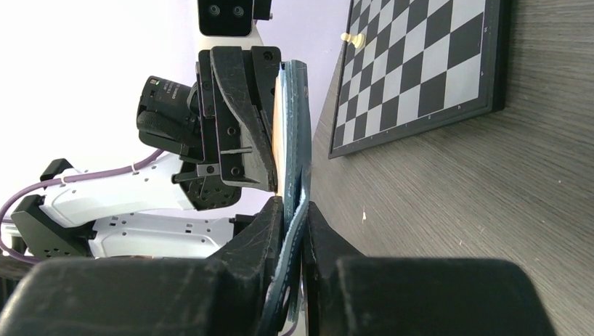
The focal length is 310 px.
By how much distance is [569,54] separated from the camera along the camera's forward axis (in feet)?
0.634

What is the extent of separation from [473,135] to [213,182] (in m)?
0.258

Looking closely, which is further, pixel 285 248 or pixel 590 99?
pixel 590 99

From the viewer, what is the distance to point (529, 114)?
8.32 inches

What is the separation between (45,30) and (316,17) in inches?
20.69

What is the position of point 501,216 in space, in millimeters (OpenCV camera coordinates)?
(144, 34, 218)

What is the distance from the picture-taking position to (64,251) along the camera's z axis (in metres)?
0.410

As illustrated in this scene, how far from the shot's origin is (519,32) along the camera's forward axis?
230 millimetres

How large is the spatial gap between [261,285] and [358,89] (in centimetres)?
43.4

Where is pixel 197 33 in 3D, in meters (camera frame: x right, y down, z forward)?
(-0.077, -0.105, 0.244)

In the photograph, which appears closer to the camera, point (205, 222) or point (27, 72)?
point (205, 222)

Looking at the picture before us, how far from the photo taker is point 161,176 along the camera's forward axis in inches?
14.13

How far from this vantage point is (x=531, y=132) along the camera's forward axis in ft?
0.681

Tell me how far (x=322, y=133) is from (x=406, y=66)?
31.4 centimetres

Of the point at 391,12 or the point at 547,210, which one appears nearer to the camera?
the point at 547,210

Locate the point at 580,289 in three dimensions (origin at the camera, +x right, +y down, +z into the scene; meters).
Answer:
(0.152, 0.065, 0.166)

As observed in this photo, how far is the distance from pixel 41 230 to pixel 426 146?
457 mm

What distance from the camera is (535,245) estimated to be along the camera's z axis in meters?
0.192

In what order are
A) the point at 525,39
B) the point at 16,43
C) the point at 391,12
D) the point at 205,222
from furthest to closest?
the point at 16,43 → the point at 205,222 → the point at 391,12 → the point at 525,39

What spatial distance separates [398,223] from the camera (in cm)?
33.5

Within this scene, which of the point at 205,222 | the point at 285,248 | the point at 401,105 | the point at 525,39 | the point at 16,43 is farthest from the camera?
the point at 16,43

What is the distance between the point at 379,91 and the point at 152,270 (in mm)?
386

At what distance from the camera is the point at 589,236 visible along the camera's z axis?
0.166m
